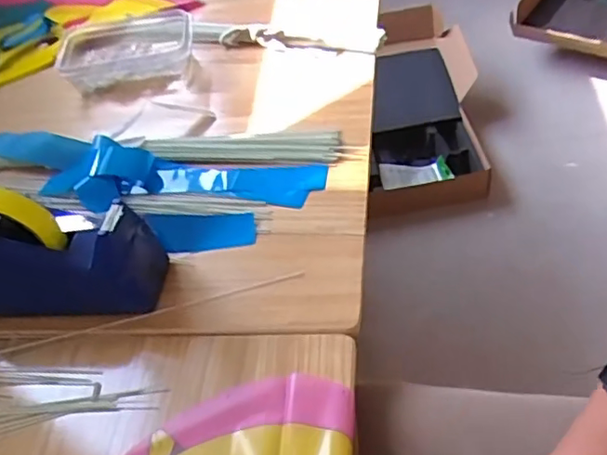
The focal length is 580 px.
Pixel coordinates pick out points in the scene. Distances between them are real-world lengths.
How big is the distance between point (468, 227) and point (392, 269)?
0.22 metres

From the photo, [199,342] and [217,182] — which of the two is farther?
[217,182]

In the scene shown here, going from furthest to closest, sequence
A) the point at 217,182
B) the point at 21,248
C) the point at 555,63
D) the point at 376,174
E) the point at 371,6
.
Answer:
the point at 555,63, the point at 376,174, the point at 371,6, the point at 217,182, the point at 21,248

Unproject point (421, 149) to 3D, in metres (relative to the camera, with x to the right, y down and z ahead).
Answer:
(0.291, -0.189, 1.413)

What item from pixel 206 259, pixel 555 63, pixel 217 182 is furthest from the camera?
pixel 555 63

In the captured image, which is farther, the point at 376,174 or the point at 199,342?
the point at 376,174

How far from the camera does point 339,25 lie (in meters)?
0.84

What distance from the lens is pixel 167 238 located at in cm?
60.7

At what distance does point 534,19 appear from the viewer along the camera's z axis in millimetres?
1495

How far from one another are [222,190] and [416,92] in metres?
0.90

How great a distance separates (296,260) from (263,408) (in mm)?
158

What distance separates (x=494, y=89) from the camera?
4.754 feet

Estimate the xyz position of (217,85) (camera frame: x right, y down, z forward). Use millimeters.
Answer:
(-121, -203, 881)

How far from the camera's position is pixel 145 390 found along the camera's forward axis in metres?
0.51

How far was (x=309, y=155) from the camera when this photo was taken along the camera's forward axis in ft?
2.22

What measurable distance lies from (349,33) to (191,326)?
0.48 metres

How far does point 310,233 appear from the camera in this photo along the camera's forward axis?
1.979 ft

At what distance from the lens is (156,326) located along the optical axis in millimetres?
550

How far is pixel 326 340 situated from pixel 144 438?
171 mm

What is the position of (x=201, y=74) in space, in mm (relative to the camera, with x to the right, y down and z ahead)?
(-140, -213, 862)

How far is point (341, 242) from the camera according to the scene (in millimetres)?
588

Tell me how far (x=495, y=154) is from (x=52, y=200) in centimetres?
104.7

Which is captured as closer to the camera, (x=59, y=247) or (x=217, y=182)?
(x=59, y=247)
